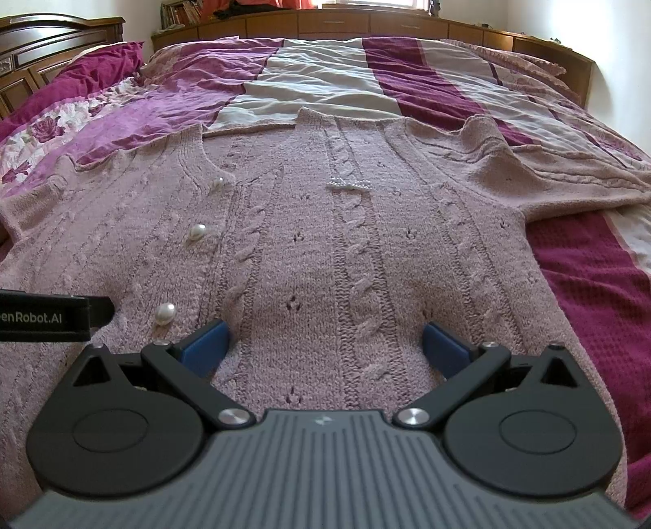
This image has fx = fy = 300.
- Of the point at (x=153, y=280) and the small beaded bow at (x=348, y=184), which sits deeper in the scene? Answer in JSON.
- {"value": "small beaded bow at (x=348, y=184)"}
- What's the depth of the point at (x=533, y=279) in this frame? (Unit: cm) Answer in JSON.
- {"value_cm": 14.7}
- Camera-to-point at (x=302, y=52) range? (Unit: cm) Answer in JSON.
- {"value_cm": 78.0}
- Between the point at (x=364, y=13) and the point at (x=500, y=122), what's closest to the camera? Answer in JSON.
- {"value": "point at (x=500, y=122)"}
